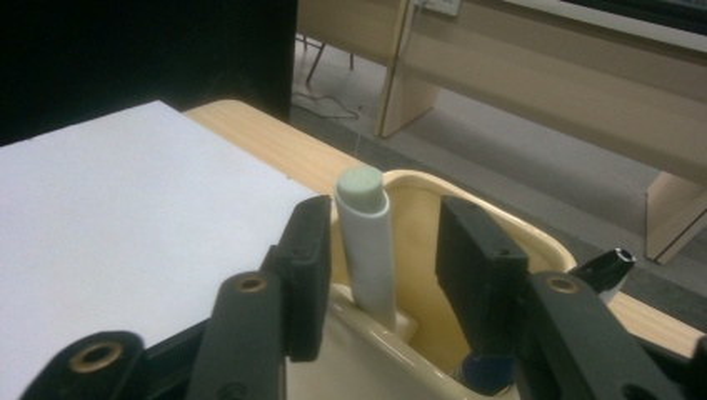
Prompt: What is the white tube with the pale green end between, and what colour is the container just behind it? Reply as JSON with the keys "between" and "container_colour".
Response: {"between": "the black gripper fingers", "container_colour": "cream"}

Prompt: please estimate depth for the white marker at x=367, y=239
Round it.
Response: Depth: 3 inches.

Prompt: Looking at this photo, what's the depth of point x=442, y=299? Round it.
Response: Around 7 inches.

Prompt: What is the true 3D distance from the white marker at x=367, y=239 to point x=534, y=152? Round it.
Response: Somewhere around 81 inches.

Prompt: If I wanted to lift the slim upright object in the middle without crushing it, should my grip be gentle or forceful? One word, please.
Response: Gentle

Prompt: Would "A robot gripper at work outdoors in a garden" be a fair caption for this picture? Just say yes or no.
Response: No

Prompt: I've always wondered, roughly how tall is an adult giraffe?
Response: An adult giraffe is usually about 4.3 to 5.5 metres tall.

